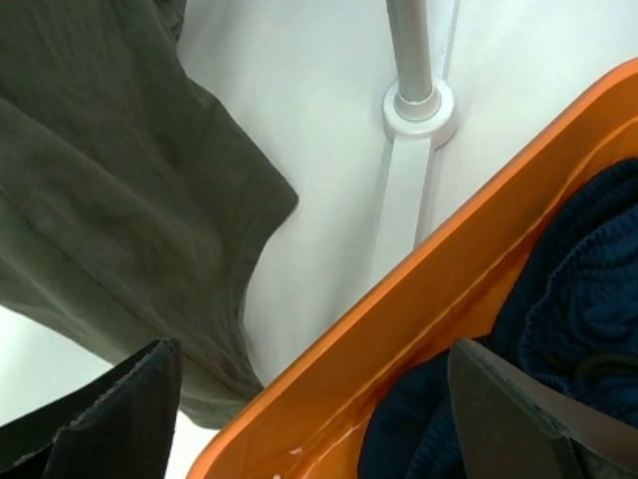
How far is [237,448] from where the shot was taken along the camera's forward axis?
27.8cm

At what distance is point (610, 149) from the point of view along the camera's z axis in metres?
0.34

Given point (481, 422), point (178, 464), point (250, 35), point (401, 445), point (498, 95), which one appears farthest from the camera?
point (250, 35)

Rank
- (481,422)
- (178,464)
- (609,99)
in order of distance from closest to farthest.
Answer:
(481,422) < (609,99) < (178,464)

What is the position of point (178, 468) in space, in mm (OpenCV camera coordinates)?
(-102, 166, 433)

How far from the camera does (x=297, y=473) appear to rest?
38.6 cm

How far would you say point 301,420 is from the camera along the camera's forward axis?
32.6 cm

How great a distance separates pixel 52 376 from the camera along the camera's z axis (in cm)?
47.5

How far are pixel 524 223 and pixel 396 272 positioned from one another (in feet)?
0.39

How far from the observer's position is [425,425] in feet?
1.15

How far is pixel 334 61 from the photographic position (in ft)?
1.75

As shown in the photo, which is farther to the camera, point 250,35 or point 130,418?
point 250,35

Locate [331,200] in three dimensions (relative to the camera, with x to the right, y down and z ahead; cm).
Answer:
(1.0, -3.0, 48.7)

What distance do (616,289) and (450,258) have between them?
4.12 inches

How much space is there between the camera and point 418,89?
1.449 feet

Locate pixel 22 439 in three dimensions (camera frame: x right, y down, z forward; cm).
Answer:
(-4.2, 2.9, 8.5)

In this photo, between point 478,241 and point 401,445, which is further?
point 401,445

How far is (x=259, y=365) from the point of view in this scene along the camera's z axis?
45.0 centimetres

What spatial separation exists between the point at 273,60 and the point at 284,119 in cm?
6.2

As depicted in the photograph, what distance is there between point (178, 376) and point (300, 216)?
0.34 m

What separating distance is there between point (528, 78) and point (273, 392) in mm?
352

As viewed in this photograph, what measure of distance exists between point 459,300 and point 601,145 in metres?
0.12

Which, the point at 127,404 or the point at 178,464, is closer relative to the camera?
the point at 127,404
